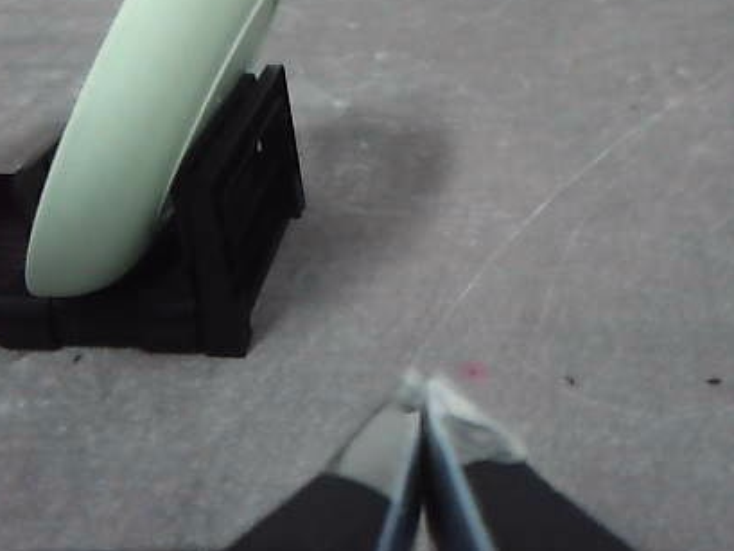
(1) What's the distance to the rack at x=223, y=237 from the camera position? A rough figure will do.
Solution: 304 mm
(2) How far is pixel x=286, y=401 from me, looking through this camera? A rough figure will do.
Solution: 306 mm
(3) Let me know the depth of pixel x=18, y=300. A rough figure will do.
Solution: 332 mm
(4) Can you see whether pixel x=582, y=194 or pixel x=436, y=88 is farther from the camera?
Solution: pixel x=436, y=88
